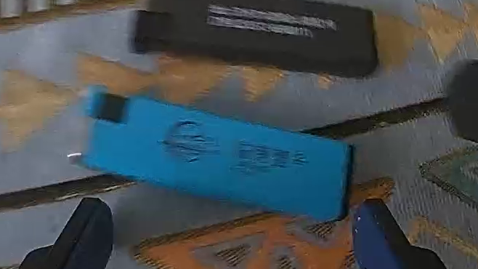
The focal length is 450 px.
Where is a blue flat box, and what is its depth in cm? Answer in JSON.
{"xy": [219, 161], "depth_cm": 12.3}
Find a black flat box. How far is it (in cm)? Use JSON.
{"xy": [254, 36], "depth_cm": 13.9}
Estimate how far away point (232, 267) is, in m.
0.124
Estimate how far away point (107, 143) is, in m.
0.120
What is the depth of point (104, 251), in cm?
10.8
